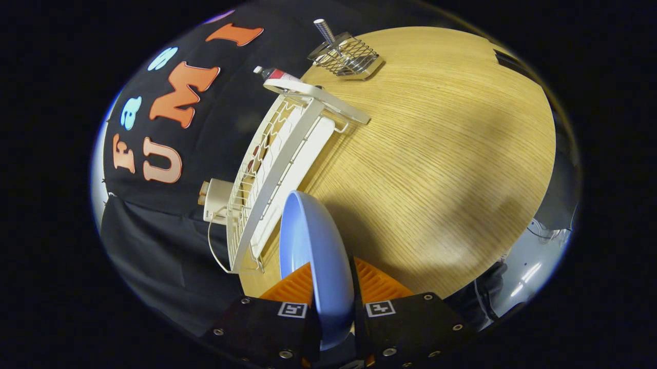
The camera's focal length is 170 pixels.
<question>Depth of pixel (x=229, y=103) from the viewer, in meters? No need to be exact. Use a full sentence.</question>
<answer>From where the picture was taken, pixel (x=229, y=103) is about 0.53 m away.</answer>
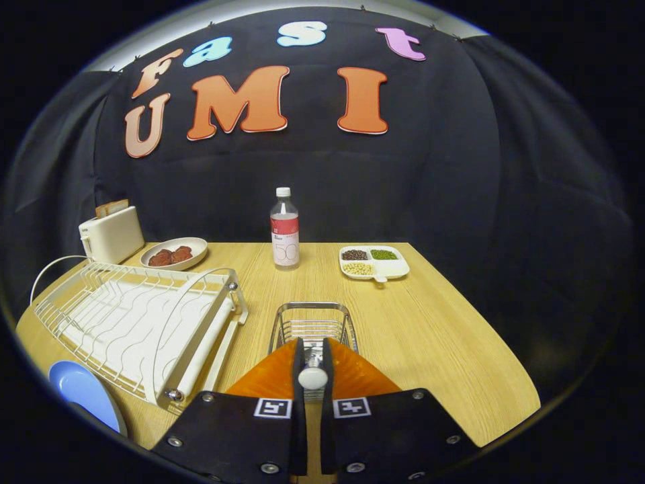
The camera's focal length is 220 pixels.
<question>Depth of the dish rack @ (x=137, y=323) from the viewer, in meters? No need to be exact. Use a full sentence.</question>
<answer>From where the picture was taken, the dish rack @ (x=137, y=323) is about 0.24 m away.</answer>
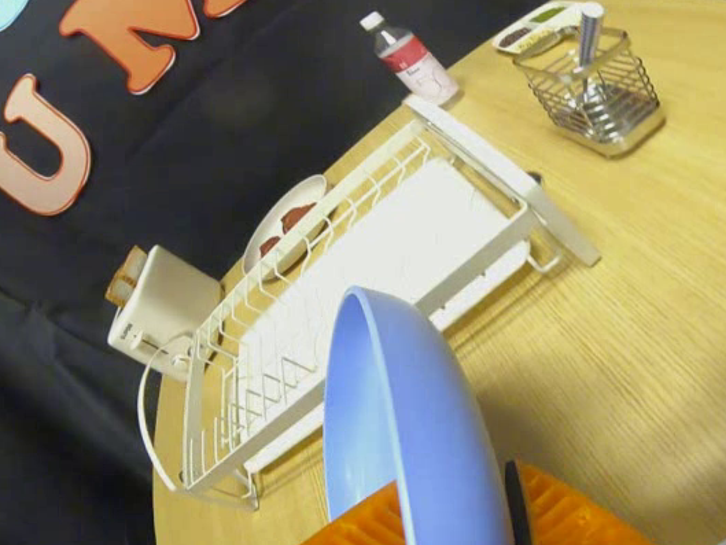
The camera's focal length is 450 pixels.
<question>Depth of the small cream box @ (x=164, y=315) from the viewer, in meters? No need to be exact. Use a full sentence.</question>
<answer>From where the picture was taken, the small cream box @ (x=164, y=315) is about 0.59 m away.</answer>
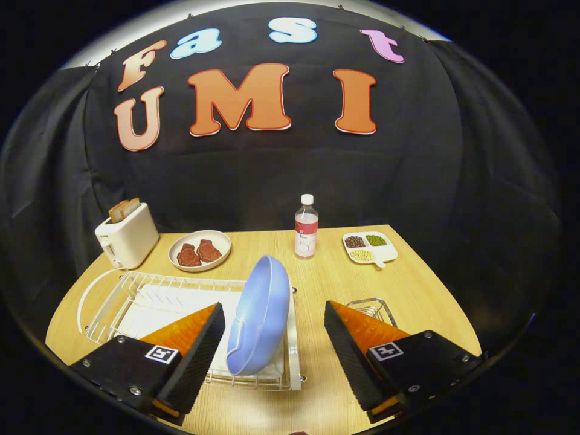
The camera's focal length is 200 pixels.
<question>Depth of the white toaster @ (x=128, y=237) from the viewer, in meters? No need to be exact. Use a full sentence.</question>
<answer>From where the picture was taken, the white toaster @ (x=128, y=237) is about 0.41 m away.</answer>
